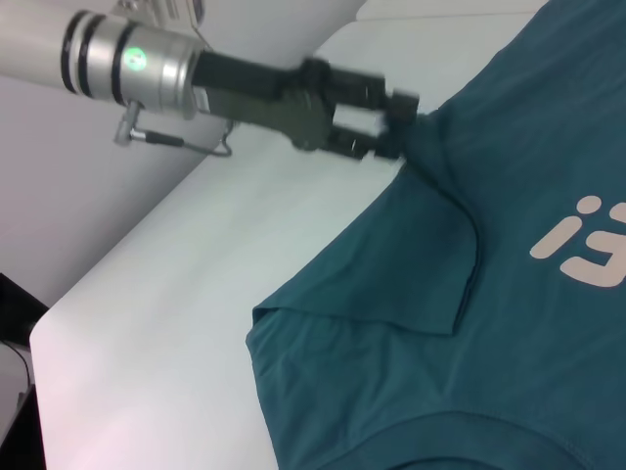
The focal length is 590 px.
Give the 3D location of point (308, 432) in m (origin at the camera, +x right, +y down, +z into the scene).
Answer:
(-0.006, 0.119, 0.364)

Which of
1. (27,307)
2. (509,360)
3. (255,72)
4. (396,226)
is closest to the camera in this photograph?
(509,360)

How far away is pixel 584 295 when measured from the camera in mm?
317

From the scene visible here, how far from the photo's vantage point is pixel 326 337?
1.357 feet

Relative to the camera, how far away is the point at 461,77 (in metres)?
0.55

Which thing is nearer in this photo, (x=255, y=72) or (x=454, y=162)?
(x=255, y=72)

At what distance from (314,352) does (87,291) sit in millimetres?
430

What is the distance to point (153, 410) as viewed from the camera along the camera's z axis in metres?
0.48

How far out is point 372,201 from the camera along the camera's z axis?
1.630 feet

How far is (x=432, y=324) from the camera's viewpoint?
366 mm

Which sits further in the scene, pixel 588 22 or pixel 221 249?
pixel 221 249

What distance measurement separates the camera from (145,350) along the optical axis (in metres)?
0.56

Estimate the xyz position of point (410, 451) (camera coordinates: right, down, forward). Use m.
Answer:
(0.049, 0.114, 0.317)

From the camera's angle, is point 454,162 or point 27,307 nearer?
point 454,162

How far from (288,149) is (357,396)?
0.37 m

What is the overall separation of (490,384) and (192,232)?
0.43 m

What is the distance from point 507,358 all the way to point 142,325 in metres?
0.39

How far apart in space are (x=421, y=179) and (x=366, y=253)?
0.07 metres

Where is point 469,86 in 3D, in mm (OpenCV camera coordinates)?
(130, -131, 518)

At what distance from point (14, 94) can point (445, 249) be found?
0.56 m

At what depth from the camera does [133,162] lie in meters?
0.80

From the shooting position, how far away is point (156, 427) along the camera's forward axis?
46.4 cm

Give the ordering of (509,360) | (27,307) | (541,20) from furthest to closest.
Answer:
(27,307), (541,20), (509,360)
